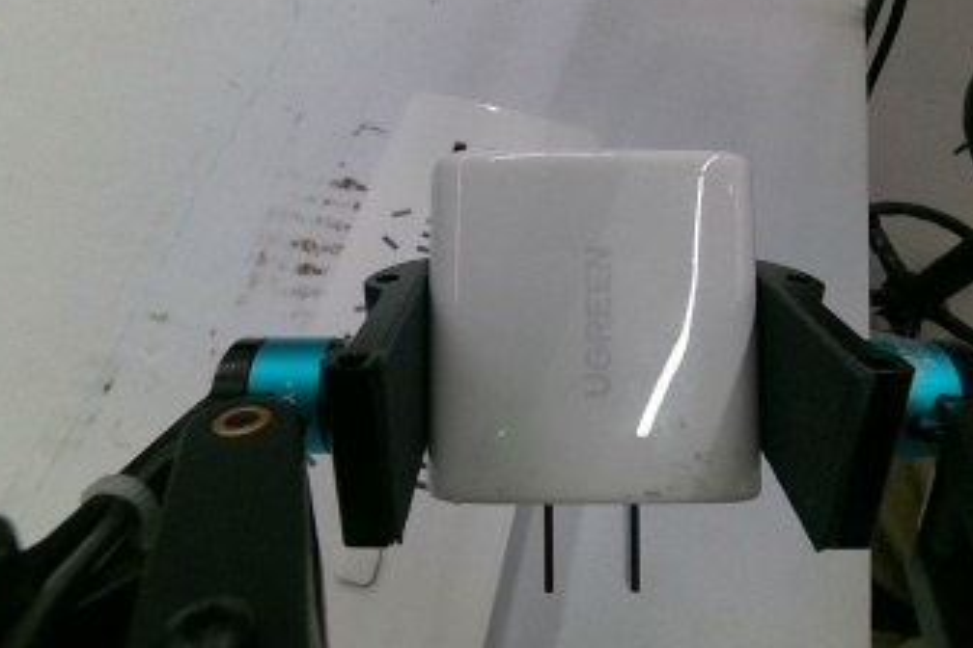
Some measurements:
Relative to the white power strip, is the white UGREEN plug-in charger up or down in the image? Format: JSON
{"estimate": "up"}
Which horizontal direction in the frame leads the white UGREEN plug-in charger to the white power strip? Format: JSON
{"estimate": "left"}
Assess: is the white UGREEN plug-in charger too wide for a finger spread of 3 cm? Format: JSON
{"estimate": true}
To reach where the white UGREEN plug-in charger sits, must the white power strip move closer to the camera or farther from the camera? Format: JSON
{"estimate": "closer"}
